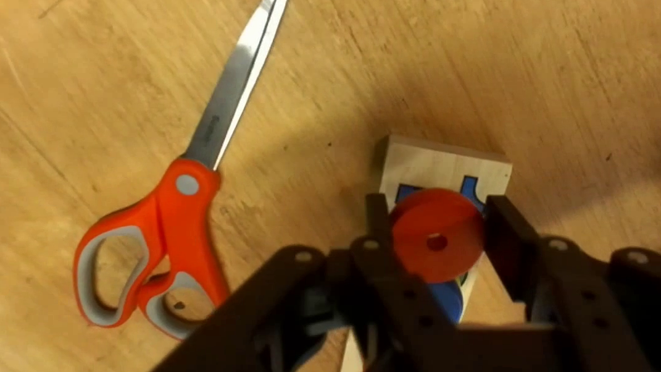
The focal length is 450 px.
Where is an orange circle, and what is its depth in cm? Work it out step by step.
Position in the image: (437, 221)
Edge pixels: (433, 188), (443, 281)
Size in the image = √((443 − 433)² + (281 − 188)²) = 94 px
Physical size ≈ 3.5 cm
Depth = focal length × physical size / size in the image = 450 × 3.5 / 94 = 16.8 cm
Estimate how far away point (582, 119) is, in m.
0.193
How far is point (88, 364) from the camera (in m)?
0.269
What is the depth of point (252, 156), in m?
0.208
